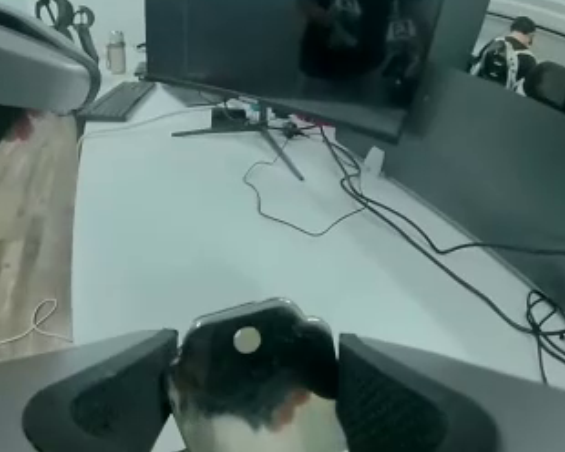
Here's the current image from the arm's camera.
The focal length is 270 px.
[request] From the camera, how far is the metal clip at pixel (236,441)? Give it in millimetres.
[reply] approximately 77 mm
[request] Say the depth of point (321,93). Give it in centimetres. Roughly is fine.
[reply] approximately 48 cm
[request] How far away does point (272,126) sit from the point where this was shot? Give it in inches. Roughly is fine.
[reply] approximately 26 in
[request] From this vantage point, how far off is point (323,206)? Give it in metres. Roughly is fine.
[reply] approximately 0.47 m
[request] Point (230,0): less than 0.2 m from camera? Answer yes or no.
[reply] no
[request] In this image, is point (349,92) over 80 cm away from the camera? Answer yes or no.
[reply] no
